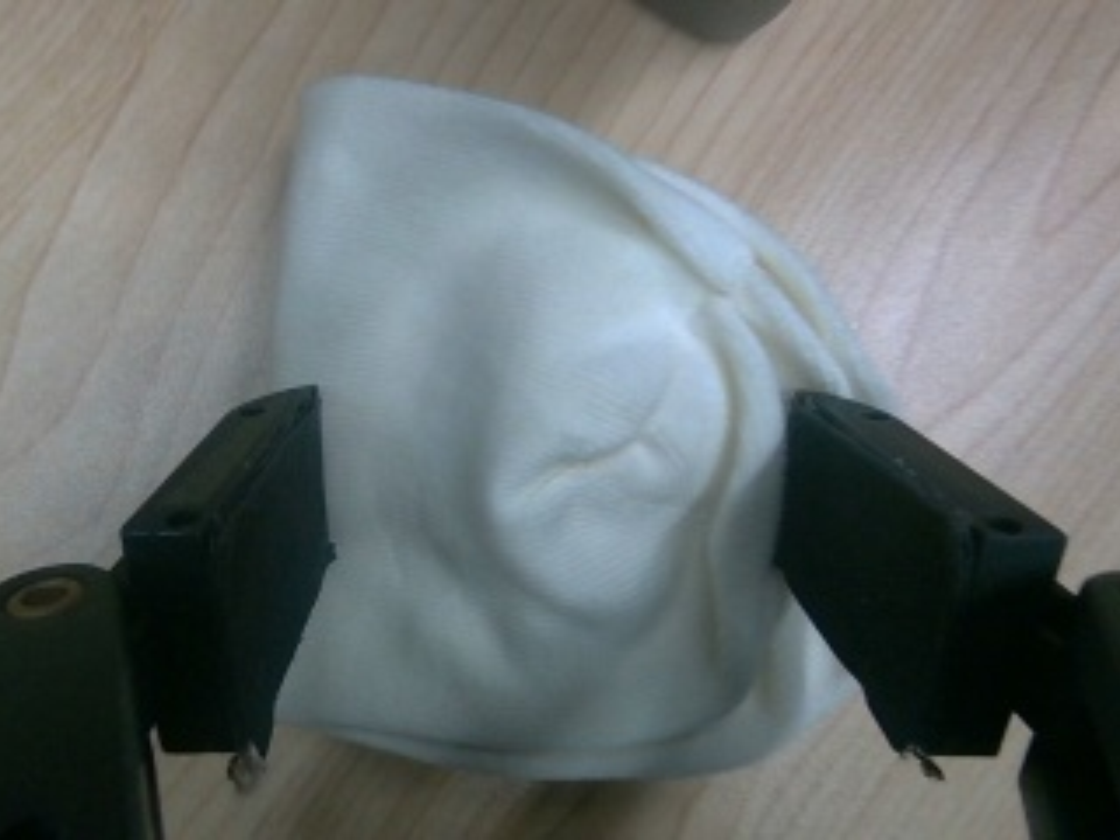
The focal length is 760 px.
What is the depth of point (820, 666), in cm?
9.5
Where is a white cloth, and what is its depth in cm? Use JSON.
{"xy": [558, 330], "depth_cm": 9.2}
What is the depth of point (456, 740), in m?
0.097
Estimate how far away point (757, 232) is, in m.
0.098
